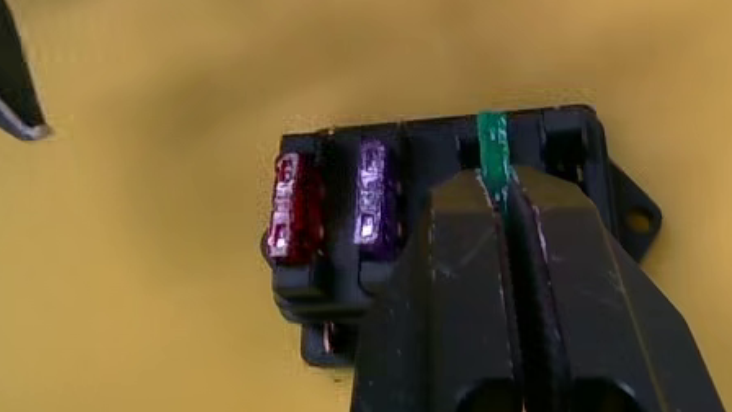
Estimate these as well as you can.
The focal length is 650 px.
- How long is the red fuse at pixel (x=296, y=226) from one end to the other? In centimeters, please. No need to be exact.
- Around 2 cm
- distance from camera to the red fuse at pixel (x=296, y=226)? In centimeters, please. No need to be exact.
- Around 12 cm
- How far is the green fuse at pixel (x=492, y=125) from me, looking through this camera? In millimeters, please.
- Around 114 mm
